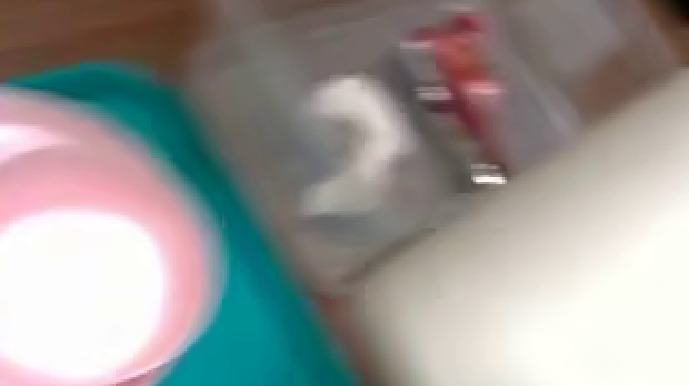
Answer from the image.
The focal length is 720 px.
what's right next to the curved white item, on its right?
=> a red item with shiny silvery bits
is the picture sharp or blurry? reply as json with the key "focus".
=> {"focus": "blurry"}
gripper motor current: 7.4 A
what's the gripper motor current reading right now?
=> 7.4 A
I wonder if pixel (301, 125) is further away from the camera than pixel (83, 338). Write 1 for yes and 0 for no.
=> 1
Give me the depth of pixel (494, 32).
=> about 59.6 cm
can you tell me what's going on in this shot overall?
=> it's a very blurry close view of a brown surface. there's a round pink thing with a bright white middle over something teal on the left, and a clear or greyish plastic-looking area with a curved white item and a red item in it. a big smooth off-white shape fills the lower right.
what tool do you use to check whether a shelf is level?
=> a spirit level
